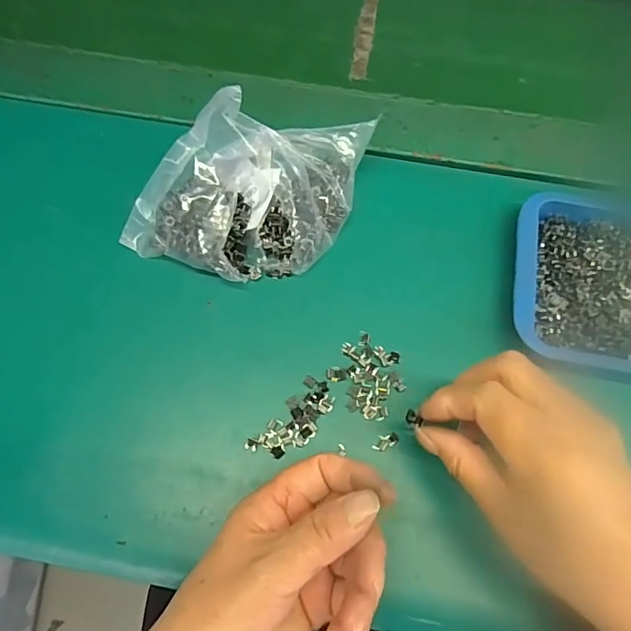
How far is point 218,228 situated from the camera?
12.21 inches

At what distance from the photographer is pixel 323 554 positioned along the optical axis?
21.5 centimetres

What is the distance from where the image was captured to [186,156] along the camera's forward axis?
0.315 m

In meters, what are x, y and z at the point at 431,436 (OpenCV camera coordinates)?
(0.059, 0.061, 0.252)

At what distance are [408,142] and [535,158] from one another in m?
0.093

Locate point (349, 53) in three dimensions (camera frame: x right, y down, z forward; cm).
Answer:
(2.8, -21.9, 41.5)

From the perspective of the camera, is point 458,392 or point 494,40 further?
point 494,40

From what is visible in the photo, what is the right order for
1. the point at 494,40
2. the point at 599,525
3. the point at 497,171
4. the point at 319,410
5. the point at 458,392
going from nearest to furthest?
1. the point at 599,525
2. the point at 458,392
3. the point at 319,410
4. the point at 497,171
5. the point at 494,40

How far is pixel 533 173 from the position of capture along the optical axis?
361mm

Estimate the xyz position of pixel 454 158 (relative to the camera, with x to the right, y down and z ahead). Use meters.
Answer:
(0.102, -0.115, 0.363)

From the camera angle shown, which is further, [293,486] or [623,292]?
[623,292]

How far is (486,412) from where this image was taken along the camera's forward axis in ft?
0.732

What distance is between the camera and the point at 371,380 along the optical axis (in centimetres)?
30.7

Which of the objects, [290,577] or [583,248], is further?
[583,248]

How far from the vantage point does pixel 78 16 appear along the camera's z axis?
428 millimetres

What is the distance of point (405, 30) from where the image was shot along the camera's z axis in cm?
41.9

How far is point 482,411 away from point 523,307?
108mm

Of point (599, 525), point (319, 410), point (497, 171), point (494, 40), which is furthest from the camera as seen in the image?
point (494, 40)

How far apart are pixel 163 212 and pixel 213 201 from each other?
40mm

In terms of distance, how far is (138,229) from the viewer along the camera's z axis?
1.094 ft

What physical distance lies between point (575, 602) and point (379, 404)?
0.439ft

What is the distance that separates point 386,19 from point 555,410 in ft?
1.185

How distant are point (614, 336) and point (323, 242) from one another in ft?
0.639
